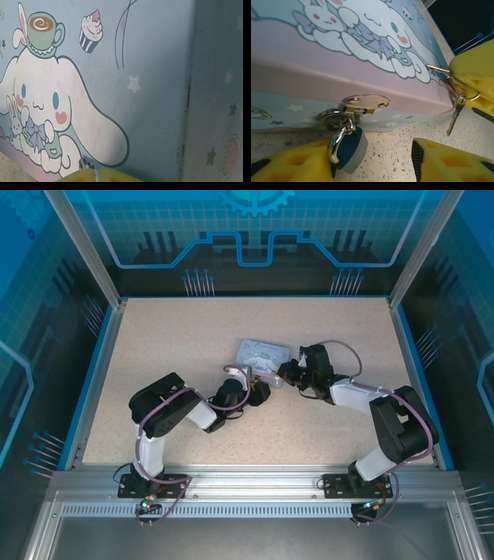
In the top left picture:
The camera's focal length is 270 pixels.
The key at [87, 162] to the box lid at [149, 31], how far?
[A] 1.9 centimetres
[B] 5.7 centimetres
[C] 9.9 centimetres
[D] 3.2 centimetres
B

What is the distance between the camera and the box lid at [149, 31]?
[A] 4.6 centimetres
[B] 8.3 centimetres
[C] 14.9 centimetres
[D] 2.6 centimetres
B

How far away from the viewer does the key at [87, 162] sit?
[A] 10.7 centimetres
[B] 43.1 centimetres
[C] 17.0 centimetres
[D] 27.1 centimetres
A

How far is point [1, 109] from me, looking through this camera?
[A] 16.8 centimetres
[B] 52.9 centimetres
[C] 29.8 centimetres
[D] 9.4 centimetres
A

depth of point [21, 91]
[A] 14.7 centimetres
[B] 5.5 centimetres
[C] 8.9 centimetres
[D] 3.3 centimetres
A

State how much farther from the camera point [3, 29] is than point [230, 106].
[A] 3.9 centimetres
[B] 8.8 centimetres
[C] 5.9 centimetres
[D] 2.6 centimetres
C

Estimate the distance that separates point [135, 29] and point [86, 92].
3.3 centimetres.

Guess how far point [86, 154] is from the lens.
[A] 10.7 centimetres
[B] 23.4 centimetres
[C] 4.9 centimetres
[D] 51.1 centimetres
A

